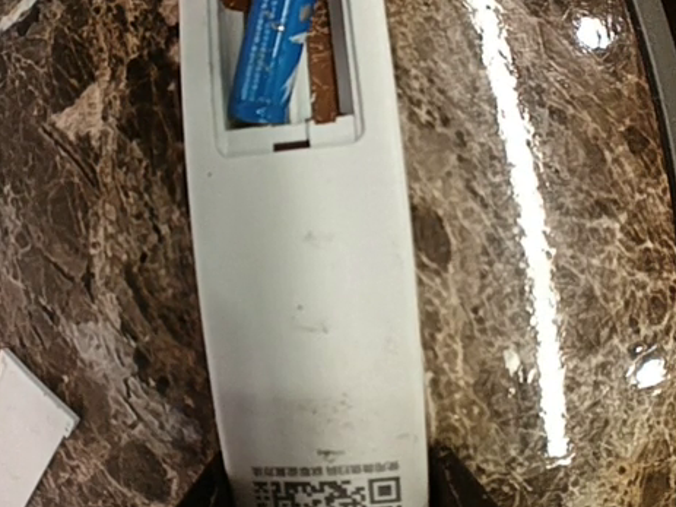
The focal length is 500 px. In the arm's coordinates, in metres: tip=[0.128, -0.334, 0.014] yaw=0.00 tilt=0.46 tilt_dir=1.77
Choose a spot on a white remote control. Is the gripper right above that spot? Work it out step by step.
White remote control: at (308, 294)
Spot straight below the gripper: (335, 472)
Error right in the picture ≈ -0.002 m
Error up in the picture ≈ 0.040 m
Picture right, in the arm's axes = (cos(yaw), sin(yaw)) = (cos(0.00), sin(0.00)) = (1.000, 0.000)
Picture up, in the arm's axes = (-sin(yaw), cos(yaw)) = (0.000, 1.000)
Move = error right × picture right + error up × picture up = -0.002 × (1.000, 0.000) + 0.040 × (0.000, 1.000) = (-0.002, 0.040) m
Target = tip + move = (0.128, -0.334) + (-0.002, 0.040) = (0.126, -0.294) m
Length of the move = √((-0.002)² + 0.040²) = 0.040 m
Lined up (within 0.02 m)? 0.040 ≥ 0.02, so no
